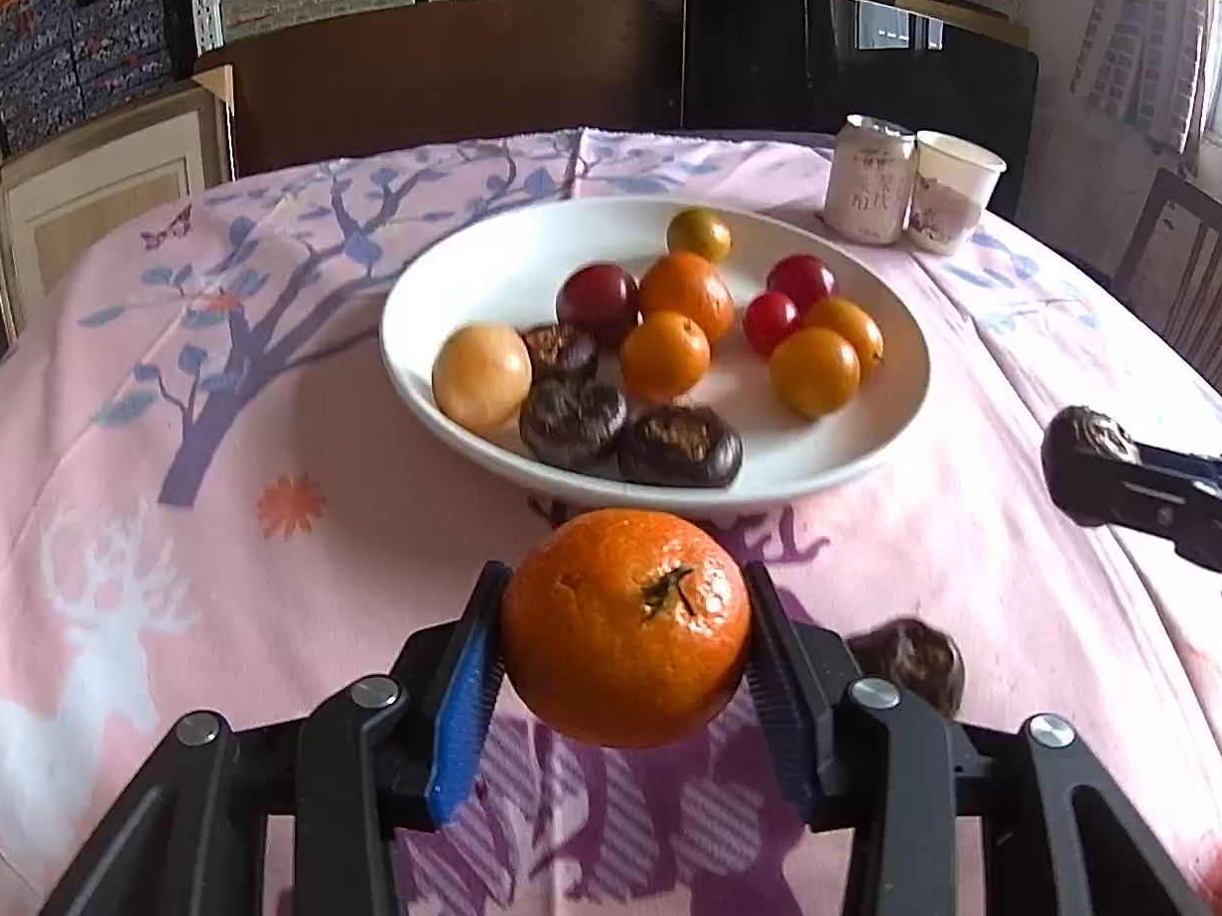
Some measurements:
The orange seen at [628, 617] is roughly 4.2 cm across.
From the camera's viewpoint, the closer of the pink deer-print cloth and the white oval plate is the pink deer-print cloth.
Going straight from the pink deer-print cloth seen at [193, 501] to the orange seen at [628, 617] covers 21.9 cm.
